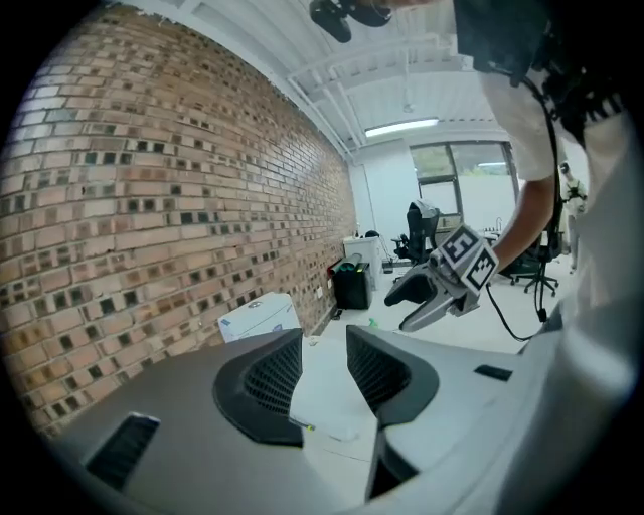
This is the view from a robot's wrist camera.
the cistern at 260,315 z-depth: 58cm
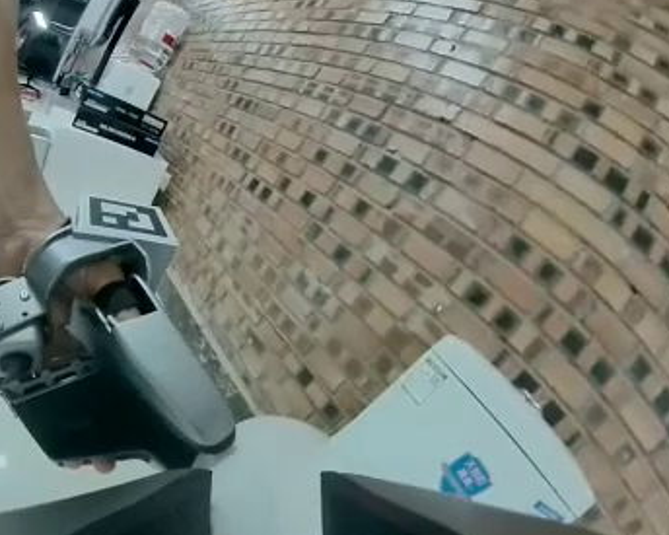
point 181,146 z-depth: 127cm
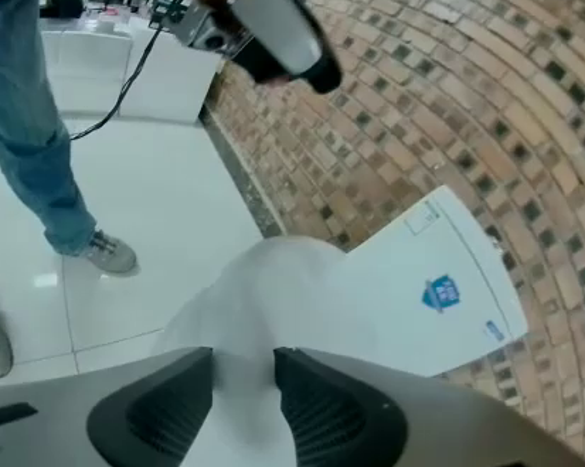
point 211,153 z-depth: 116cm
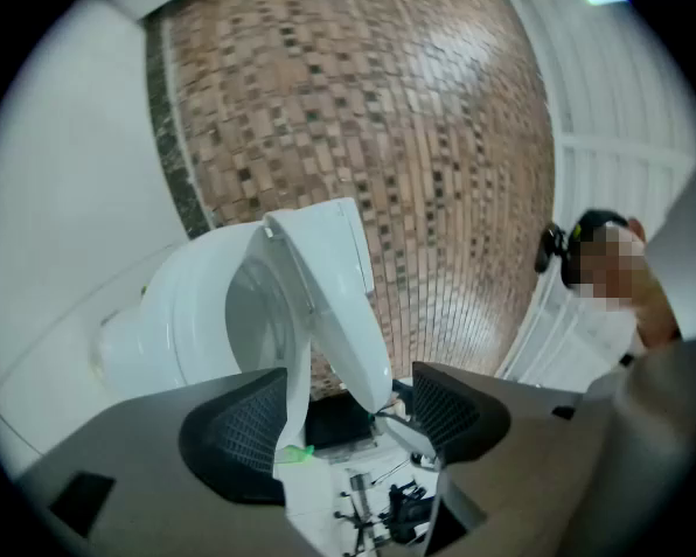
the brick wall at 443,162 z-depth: 66cm
